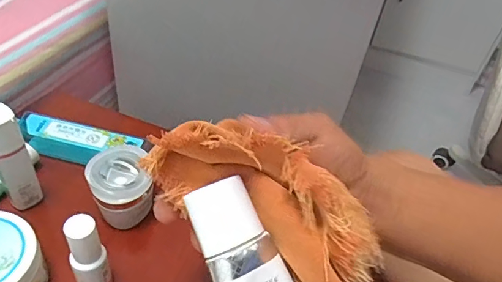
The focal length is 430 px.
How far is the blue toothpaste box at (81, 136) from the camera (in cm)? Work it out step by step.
Opposite edges: (19, 119), (141, 147)
Physical span ≈ 15.0 cm
Span in the image = √((141 − 19)² + (147 − 119)²) = 125 px
Depth = focal length × physical span ÷ span in the image = 430 × 15.0 ÷ 125 = 51.6 cm
